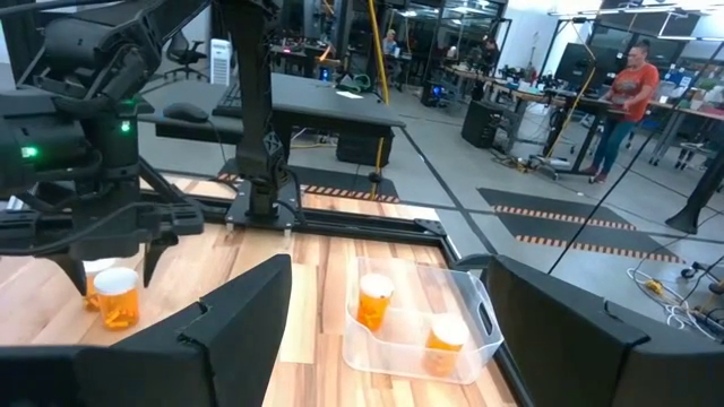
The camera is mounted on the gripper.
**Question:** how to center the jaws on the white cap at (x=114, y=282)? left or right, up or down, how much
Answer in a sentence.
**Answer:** Relative to where the gripper currently aims, the white cap at (x=114, y=282) lies 300 millimetres to the left and 179 millimetres down.

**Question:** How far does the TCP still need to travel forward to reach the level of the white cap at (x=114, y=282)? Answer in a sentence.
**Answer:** The forward distance from the fingertips along the gripper's pointing direction to the white cap at (x=114, y=282) is 273 millimetres.

